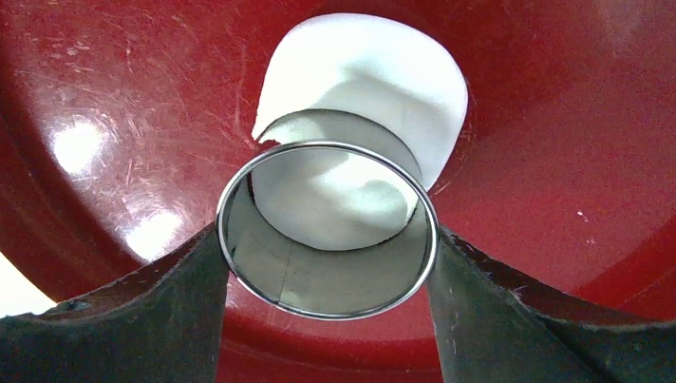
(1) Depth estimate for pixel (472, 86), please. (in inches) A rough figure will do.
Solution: 5 in
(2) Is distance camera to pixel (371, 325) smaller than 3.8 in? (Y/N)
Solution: N
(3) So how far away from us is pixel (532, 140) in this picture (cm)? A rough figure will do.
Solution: 14 cm
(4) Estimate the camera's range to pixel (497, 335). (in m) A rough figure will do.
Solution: 0.08 m
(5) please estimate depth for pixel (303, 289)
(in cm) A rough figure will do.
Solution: 14 cm
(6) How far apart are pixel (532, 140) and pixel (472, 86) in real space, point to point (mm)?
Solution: 31 mm
